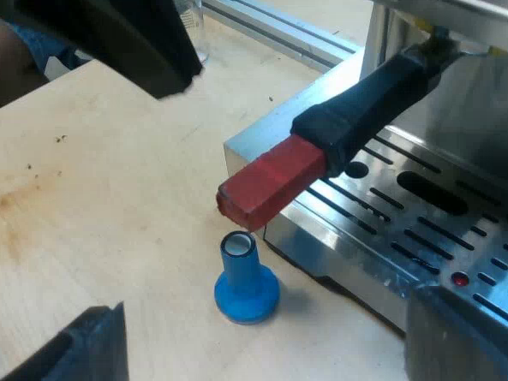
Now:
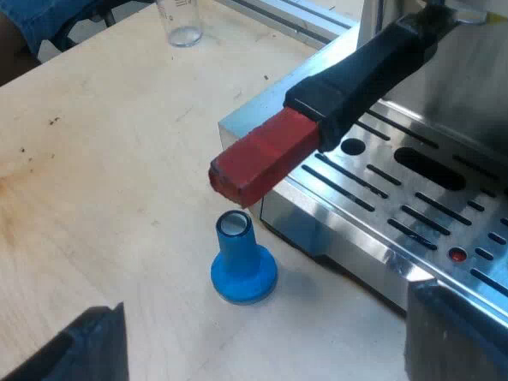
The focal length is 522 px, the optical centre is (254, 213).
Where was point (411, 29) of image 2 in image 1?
[416, 60]
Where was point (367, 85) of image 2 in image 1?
[373, 113]
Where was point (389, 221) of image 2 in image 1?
[392, 244]
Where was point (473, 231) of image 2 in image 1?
[475, 256]
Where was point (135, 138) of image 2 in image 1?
[141, 156]
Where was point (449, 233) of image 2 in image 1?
[452, 257]
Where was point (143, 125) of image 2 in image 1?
[149, 144]
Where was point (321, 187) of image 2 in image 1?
[324, 209]
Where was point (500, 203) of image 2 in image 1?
[501, 228]
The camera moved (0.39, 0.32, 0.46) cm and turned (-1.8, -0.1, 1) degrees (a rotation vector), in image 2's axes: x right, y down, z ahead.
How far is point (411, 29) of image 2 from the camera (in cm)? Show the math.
In image 1: (416, 60)
Lens distortion: small
Without the rotation = (416, 60) rotated by (1.8, 0.1, -1) degrees = (416, 39)
Parallax in y = 39 - 29 = 10 px
Pixels from centre = 39 - 213 = -174 px
Depth = (focal length * move down - pixels from centre * move ahead) / parallax = (522 * 0.32 - (-174) * 0.46) / 10 = (167.04 - (-80.04)) / 10 = 247.08 / 10 = 24.7 cm
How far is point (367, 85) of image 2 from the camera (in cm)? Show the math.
In image 1: (373, 113)
Lens distortion: small
Without the rotation = (373, 113) rotated by (1.8, 0.1, -1) degrees = (373, 94)
Parallax in y = 94 - 85 = 9 px, too small to triangulate
Estimated depth: about 23.3 cm
